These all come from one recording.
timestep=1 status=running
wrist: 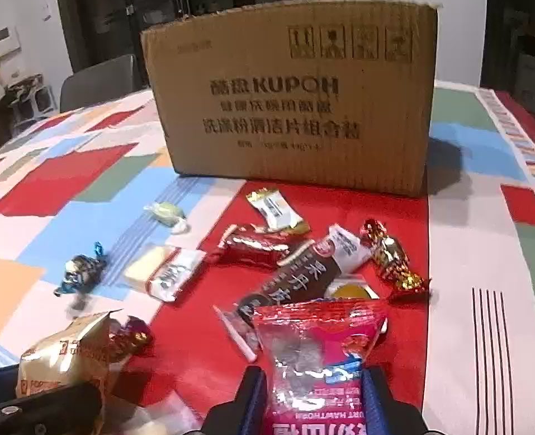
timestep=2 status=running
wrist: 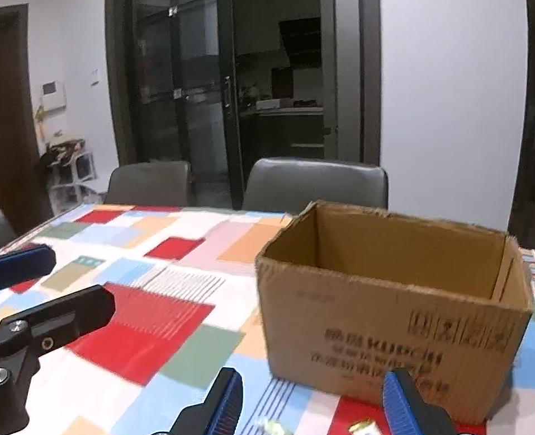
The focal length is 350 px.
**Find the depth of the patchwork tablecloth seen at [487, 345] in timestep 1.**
The patchwork tablecloth seen at [487, 345] in timestep 1 sits about 14.2 cm away.

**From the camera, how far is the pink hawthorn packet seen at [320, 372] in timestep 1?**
Looks like 11.3 cm.

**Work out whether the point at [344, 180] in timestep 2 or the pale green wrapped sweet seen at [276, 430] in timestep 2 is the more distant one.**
The more distant is the point at [344, 180] in timestep 2.

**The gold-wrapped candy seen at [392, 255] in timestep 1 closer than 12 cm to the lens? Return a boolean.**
false

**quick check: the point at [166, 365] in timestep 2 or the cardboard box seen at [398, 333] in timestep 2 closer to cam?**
The cardboard box seen at [398, 333] in timestep 2 is closest.

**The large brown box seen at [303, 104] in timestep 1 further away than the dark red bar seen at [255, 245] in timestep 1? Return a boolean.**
true

